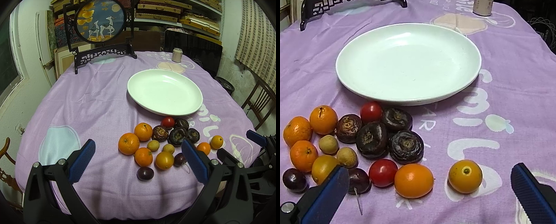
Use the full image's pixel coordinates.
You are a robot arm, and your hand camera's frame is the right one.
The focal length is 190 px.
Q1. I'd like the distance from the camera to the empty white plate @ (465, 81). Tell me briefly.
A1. Close to 26.9 cm.

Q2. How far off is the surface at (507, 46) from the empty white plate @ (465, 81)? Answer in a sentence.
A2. It comes to 22.5 cm.

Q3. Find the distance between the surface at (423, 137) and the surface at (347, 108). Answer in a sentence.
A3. It's about 12.7 cm.

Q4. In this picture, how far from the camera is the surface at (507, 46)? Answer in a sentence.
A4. The camera is 40.4 cm from the surface at (507, 46).

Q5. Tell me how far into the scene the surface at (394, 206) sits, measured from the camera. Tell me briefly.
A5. 18.3 cm or so.

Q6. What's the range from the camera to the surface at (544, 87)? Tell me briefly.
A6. 30.5 cm.

